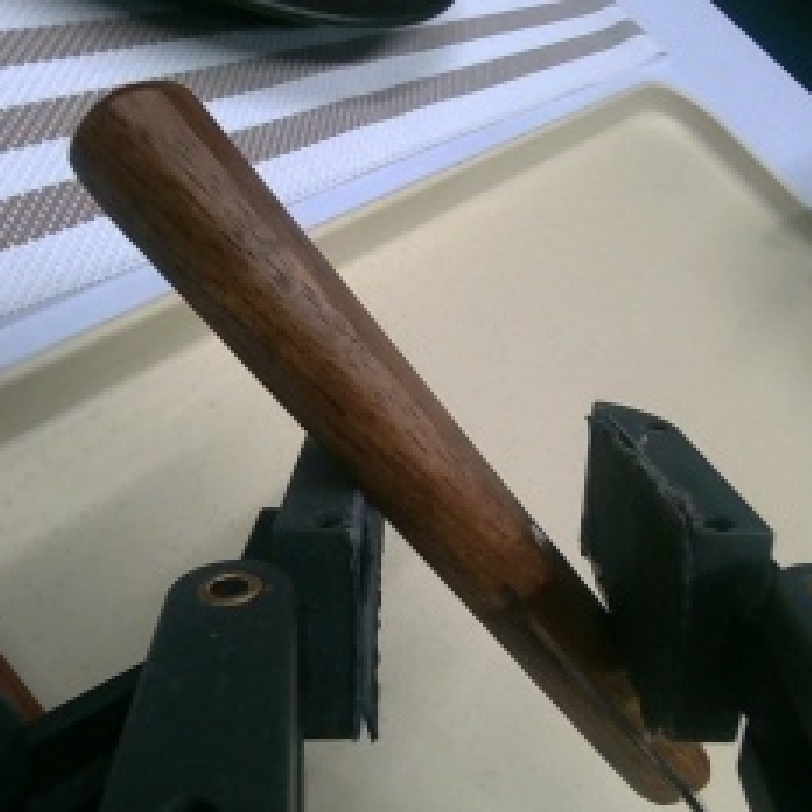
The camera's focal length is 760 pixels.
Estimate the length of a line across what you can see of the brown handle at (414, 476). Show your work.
True span ≈ 9.9 cm
Edge pixels: (105, 98), (676, 797)
Span in pixels = √((676 - 105)² + (797 - 98)²) = 903 px
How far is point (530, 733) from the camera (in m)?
0.146
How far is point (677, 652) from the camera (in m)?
0.075
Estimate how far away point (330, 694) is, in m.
0.075
